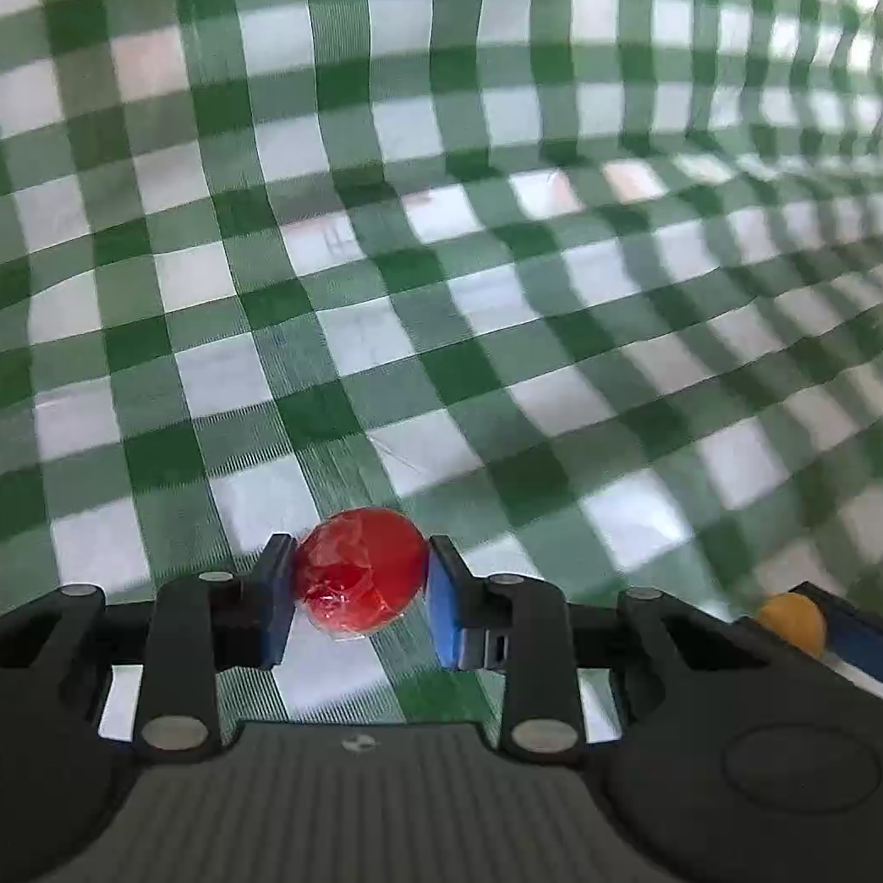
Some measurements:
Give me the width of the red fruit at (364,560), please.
3.0 cm
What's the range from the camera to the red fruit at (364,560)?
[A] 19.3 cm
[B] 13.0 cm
[B] 13.0 cm
